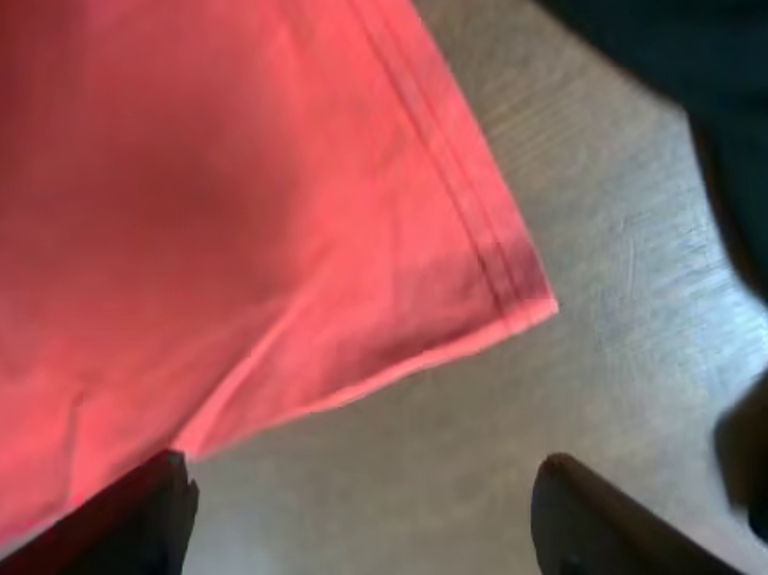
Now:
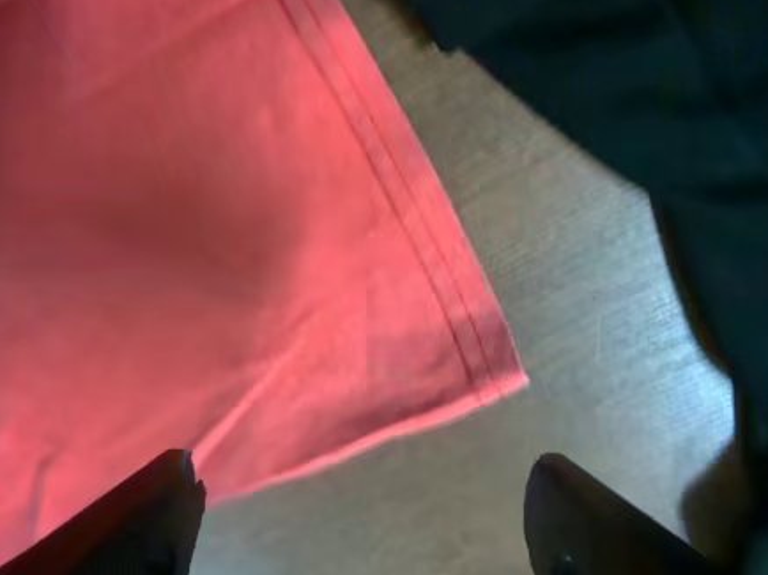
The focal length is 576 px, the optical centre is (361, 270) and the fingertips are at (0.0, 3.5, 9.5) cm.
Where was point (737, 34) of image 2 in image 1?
out of view
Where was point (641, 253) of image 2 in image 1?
[677, 176]
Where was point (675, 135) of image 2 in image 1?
[716, 44]
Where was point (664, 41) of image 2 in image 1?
out of view
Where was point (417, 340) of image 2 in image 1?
[443, 269]
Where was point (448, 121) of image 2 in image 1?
[475, 39]
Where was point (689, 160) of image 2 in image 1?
[731, 71]
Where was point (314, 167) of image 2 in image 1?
[336, 90]
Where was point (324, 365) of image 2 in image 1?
[349, 297]
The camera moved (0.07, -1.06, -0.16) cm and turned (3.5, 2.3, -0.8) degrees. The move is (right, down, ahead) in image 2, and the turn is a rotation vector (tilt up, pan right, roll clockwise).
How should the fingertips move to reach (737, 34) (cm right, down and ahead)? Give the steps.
Same point in image 1: out of view, so can't triangulate
Depth: about 13.8 cm
Right of the camera = (x - centre x) * depth / focal length = (737 - 361) * 13.8 / 576 = 9.0 cm
Down from the camera = (y - centre y) * depth / focal length = (34 - 270) * 13.8 / 576 = -5.7 cm
Offset = (right, down, depth) - fingertips = (9.0, -5.7, 13.8) - (0.0, 3.5, 9.5) = (9.0, -9.2, 4.3) cm
Would the fingertips close on that exact spot? no
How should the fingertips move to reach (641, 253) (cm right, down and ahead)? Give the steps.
Same point in image 1: (677, 176)
Lens distortion: small
Without the rotation = (677, 176) rotated by (-3.5, -2.3, 0.8) degrees = (646, 217)
Shift in y = 217 - 253 = -36 px
Pixels from centre = 217 - 270 = -53 px
Depth = (focal length * move down - pixels from centre * move ahead) / shift = (576 * (-1.06) - (-53) * (-0.16)) / (-36) = (-610.56 - 8.48) / (-36) = -619.04 / (-36) = 17.2 cm
Right of the camera = (x - centre x) * depth / focal length = (641 - 361) * 17.2 / 576 = 8.4 cm
Down from the camera = (y - centre y) * depth / focal length = (253 - 270) * 17.2 / 576 = -0.5 cm
Offset = (right, down, depth) - fingertips = (8.4, -0.5, 17.2) - (0.0, 3.5, 9.5) = (8.4, -4.0, 7.7) cm
Would the fingertips close on that exact spot? no
